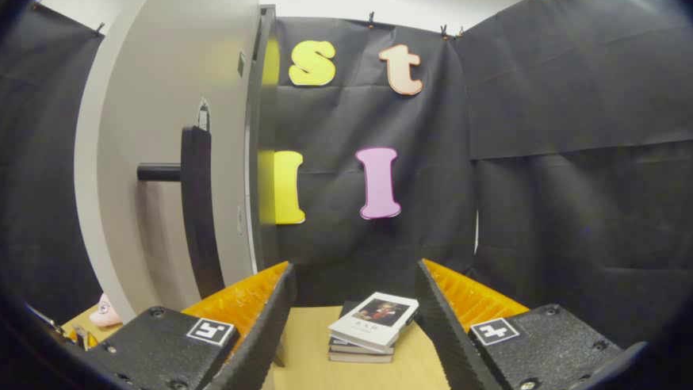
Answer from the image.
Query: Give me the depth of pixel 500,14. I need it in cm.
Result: It's roughly 69 cm from the lens.
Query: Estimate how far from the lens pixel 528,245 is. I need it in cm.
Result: That's 74 cm.
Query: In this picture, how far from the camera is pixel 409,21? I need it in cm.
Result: 102 cm, roughly.
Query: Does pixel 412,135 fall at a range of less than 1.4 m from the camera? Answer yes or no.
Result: Yes.
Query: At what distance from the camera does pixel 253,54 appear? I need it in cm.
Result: Maybe 39 cm.
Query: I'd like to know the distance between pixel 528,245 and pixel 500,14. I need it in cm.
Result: That's roughly 111 cm.
